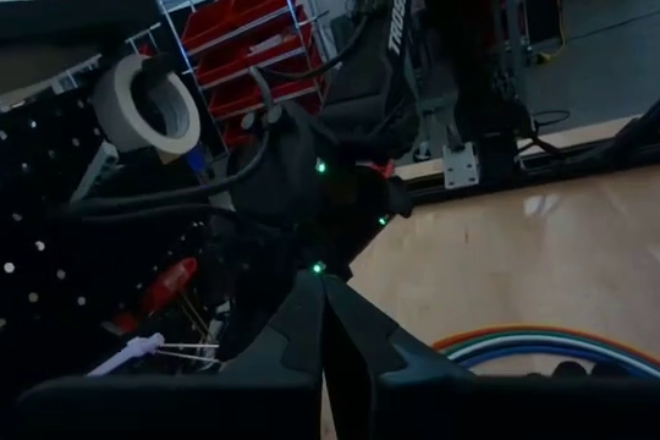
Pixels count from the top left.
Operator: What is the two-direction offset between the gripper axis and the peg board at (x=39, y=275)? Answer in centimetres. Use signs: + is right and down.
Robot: (-22.1, 10.5)
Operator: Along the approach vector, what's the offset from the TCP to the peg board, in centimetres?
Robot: 21.0
